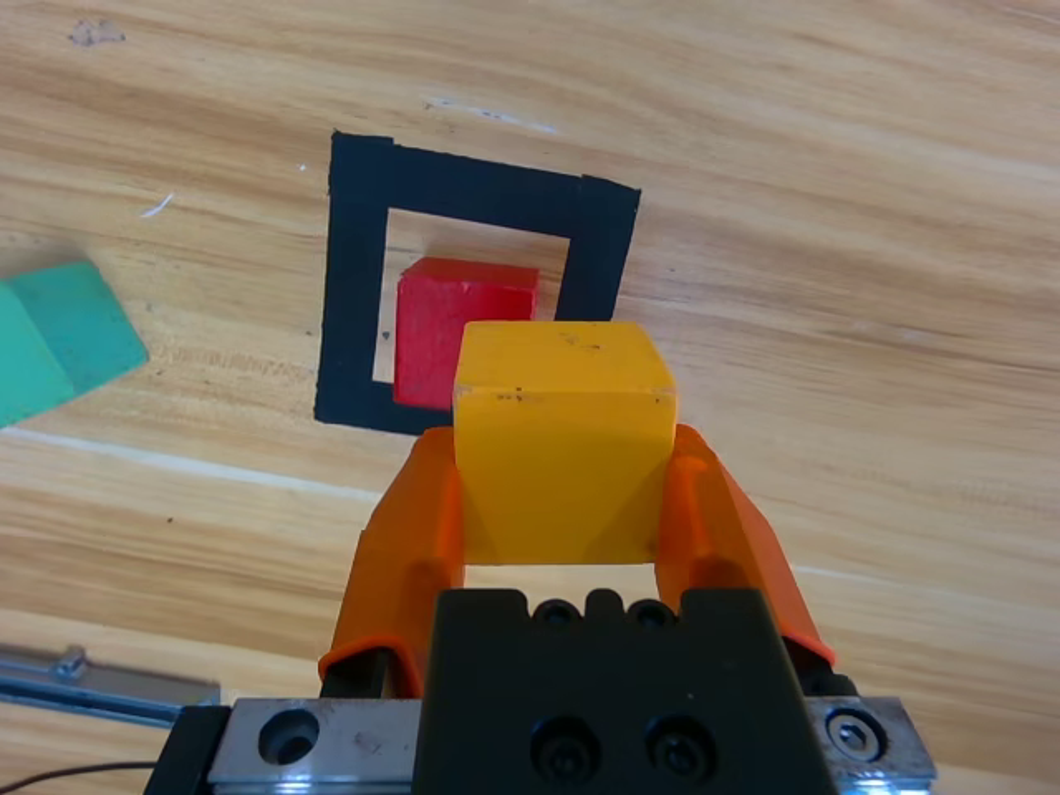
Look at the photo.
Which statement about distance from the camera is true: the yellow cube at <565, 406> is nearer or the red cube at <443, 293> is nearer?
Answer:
the yellow cube is nearer
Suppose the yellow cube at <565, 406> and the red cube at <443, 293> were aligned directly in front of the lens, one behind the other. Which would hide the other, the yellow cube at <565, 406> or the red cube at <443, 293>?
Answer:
the yellow cube
